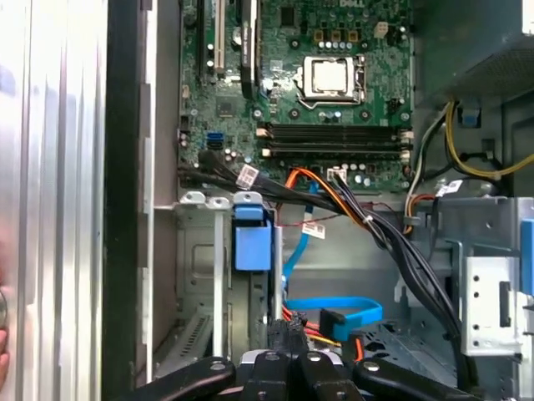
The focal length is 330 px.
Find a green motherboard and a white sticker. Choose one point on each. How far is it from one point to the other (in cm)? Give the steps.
Green motherboard: pixel (301, 83), depth ≈ 34.7 cm
White sticker: pixel (245, 180), depth ≈ 27.8 cm
Gap across the image ≈ 12.0 cm
Depth gap = 34.7 − 27.8 = 6.9 cm
Total distance = √(gap across the image² + depth gap²) = √(12.0² + 6.9²) = 13.8 cm
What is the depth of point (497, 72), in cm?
27.0
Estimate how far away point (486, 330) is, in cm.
20.2
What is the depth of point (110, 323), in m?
0.18
